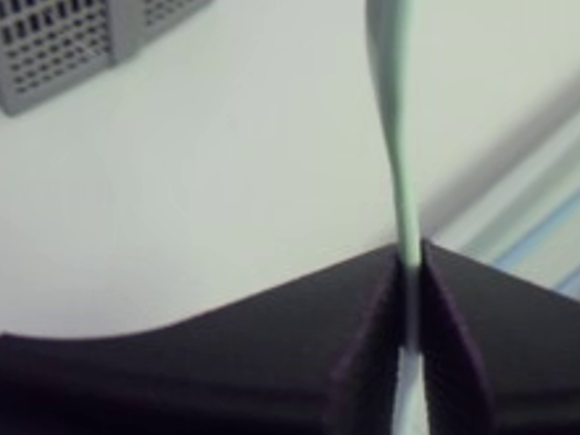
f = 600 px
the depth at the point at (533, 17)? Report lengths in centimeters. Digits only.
37.3
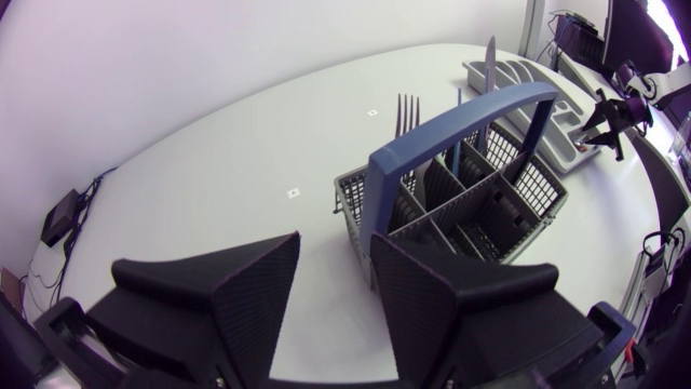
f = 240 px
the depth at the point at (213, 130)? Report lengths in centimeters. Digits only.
53.1
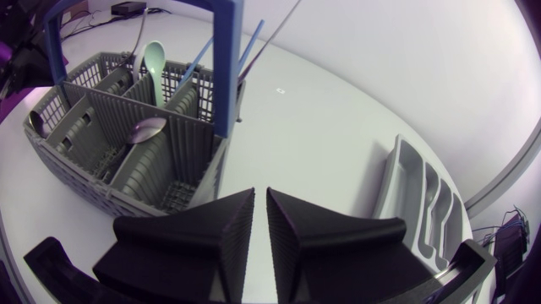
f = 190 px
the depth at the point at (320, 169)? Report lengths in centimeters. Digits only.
29.4
